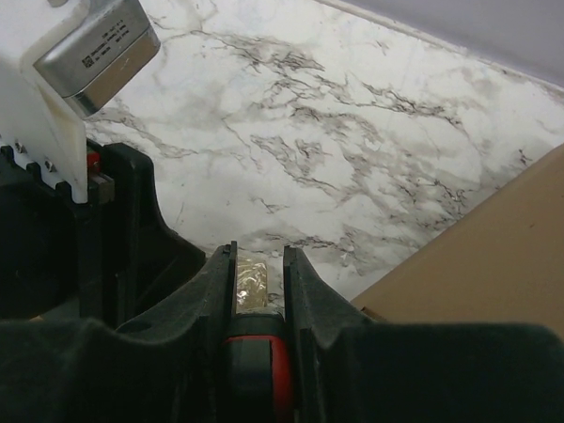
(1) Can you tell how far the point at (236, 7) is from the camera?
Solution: I'd say 37.0 centimeters.
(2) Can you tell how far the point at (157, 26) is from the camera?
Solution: I'd say 36.1 centimeters.
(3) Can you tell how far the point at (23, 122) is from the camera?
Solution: I'd say 12.4 centimeters.
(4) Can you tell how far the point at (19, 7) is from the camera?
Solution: I'd say 10.8 centimeters.
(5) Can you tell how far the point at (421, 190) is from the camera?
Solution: I'd say 33.9 centimeters.
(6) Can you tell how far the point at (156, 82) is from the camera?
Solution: I'd say 34.8 centimeters.
